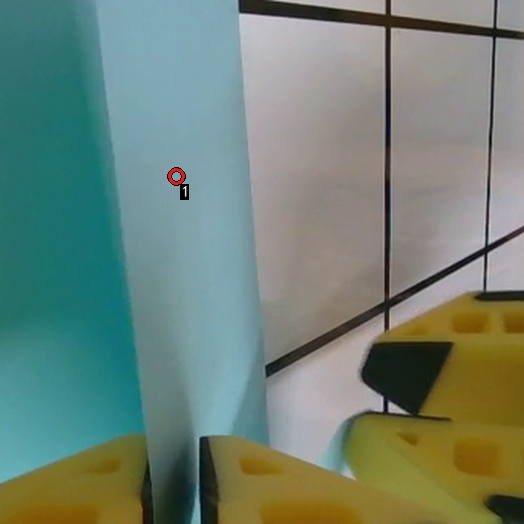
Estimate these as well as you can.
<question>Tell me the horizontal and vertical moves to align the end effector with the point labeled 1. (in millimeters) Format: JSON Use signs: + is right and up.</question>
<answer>{"right_mm": -1, "up_mm": 31}</answer>
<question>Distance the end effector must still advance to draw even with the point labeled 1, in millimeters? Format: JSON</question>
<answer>{"value_mm": 42}</answer>
